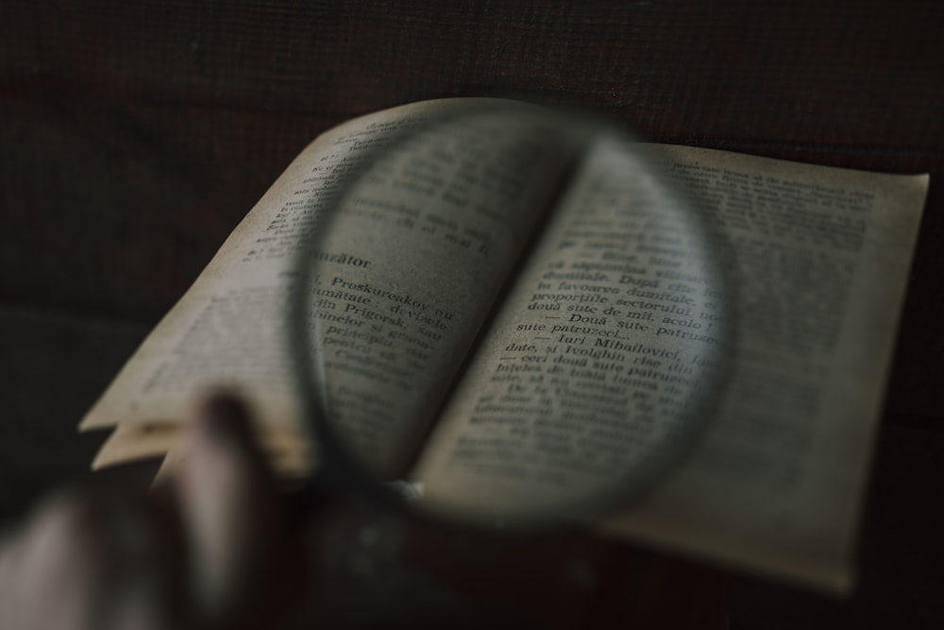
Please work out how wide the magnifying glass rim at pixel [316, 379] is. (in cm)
9.0 cm

